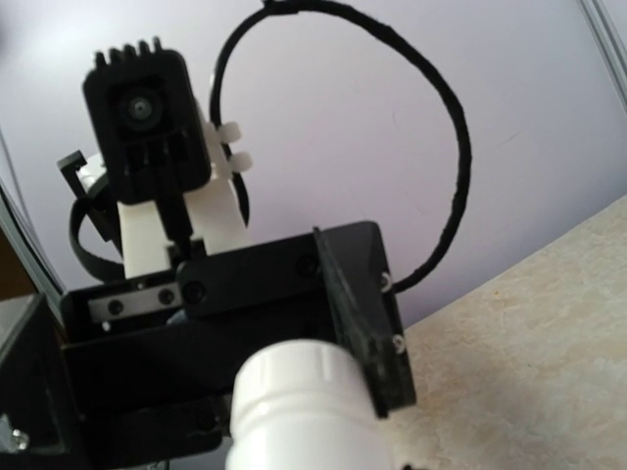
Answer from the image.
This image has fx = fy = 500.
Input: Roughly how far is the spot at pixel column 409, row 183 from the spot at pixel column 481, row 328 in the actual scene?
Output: 26.0 centimeters
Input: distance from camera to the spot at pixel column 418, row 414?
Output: 55.3 centimeters
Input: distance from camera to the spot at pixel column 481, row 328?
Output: 65.5 centimeters
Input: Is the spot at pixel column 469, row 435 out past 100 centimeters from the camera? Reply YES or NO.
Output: NO
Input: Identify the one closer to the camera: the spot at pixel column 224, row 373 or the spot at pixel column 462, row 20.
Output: The spot at pixel column 224, row 373
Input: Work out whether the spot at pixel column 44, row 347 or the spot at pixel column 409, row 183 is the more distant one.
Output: The spot at pixel column 409, row 183
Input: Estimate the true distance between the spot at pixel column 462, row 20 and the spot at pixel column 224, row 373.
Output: 76.0 centimeters
